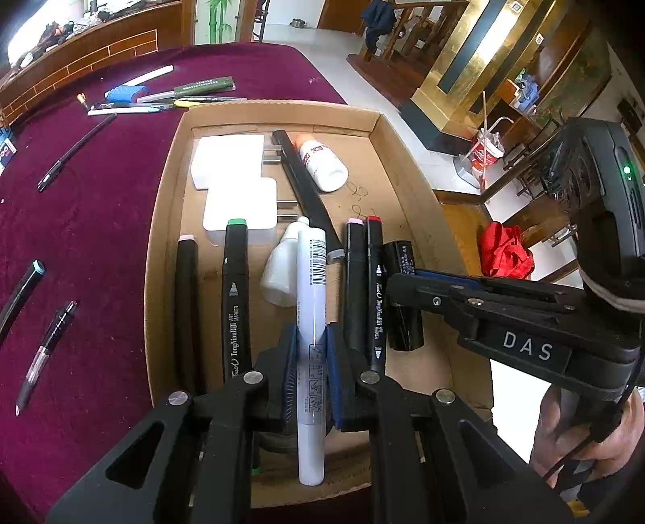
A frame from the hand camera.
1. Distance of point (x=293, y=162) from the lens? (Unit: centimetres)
Estimated at 19.8 centimetres.
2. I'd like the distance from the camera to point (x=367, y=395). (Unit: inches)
Around 2.8 inches.
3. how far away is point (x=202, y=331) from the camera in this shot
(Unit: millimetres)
The depth is 146 millimetres.
